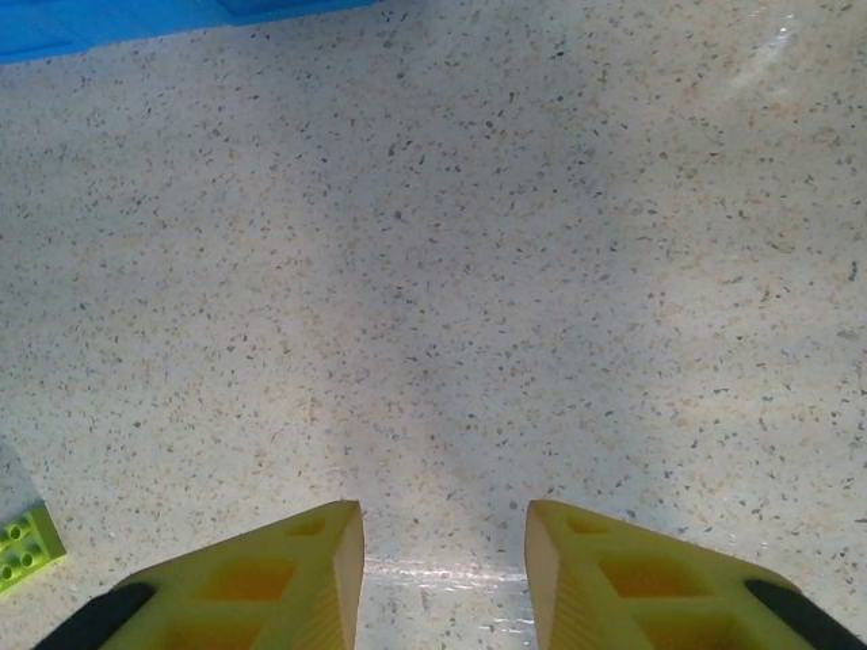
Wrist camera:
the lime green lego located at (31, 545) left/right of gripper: left
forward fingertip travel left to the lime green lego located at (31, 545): 137 mm
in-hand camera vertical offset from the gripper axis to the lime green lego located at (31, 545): down 161 mm
